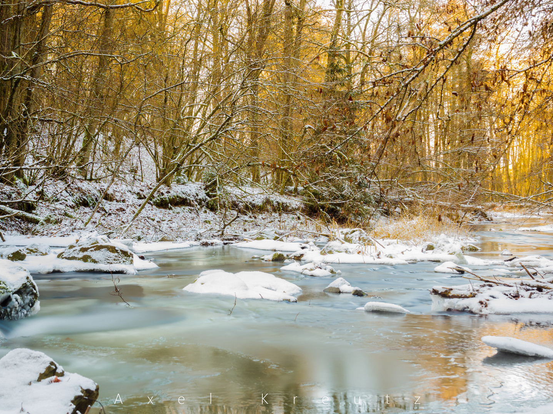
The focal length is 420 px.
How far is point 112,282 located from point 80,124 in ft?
21.1

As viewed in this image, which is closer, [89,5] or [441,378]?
[441,378]

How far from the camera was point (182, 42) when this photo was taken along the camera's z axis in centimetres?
1270

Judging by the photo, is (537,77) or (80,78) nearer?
(537,77)

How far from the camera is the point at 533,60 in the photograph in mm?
4279

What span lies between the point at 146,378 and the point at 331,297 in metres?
3.40

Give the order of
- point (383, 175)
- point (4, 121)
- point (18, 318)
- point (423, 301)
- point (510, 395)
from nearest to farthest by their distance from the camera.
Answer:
1. point (510, 395)
2. point (18, 318)
3. point (423, 301)
4. point (4, 121)
5. point (383, 175)

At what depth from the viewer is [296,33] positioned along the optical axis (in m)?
14.0

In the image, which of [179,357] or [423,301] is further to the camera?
[423,301]

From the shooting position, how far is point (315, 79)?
53.9ft

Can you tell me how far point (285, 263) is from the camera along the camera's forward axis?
9.37 m

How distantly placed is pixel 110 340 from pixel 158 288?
2359mm

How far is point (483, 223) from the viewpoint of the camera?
24.0 m

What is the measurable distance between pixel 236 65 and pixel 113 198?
571cm

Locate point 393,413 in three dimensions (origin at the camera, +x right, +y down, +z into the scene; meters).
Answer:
(0.70, 1.24, 2.53)

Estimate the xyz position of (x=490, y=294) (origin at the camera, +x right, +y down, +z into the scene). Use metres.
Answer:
(2.69, 1.10, 5.36)

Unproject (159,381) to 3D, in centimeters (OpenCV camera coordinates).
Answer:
(-82, 123, 296)

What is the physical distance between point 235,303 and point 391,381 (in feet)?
8.94

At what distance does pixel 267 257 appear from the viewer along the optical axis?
32.1 ft

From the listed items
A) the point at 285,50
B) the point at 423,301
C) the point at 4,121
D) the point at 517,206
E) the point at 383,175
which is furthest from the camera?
the point at 383,175

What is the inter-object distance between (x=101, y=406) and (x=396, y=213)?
13.7 metres

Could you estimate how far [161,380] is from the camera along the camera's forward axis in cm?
298

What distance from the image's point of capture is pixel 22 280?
4.51 meters
